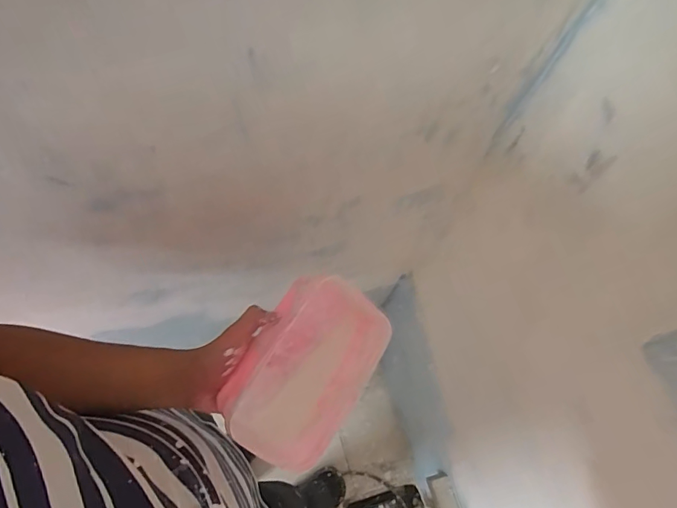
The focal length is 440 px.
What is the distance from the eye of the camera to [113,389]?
16.71 inches

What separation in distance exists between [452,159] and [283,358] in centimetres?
31.7

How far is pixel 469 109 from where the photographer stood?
46.9 centimetres

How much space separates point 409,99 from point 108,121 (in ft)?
0.872

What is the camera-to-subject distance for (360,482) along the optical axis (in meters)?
1.356

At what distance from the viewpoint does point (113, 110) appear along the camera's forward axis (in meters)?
0.326

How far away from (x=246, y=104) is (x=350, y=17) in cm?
10.7

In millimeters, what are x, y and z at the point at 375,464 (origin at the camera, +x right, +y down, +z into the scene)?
(117, 667, 1384)

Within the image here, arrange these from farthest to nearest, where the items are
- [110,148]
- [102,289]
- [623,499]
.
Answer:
[102,289], [623,499], [110,148]

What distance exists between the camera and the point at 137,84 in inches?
12.28

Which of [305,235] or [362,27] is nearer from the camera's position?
[362,27]

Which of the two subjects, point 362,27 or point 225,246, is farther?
point 225,246

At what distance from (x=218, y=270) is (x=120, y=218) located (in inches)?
8.44

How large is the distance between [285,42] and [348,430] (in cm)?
130.6

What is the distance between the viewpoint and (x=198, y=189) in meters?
0.467

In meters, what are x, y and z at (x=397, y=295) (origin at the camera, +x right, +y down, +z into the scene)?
(0.149, 0.104, 1.118)

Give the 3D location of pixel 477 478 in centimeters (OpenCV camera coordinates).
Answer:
(28.8, 46.7, 91.7)

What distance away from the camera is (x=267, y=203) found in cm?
53.6

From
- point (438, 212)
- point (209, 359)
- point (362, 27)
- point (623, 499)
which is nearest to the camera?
point (362, 27)

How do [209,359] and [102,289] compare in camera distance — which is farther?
[102,289]

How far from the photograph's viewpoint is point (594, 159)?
40.7 centimetres

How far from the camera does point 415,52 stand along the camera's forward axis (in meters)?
0.370

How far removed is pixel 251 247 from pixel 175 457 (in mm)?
307
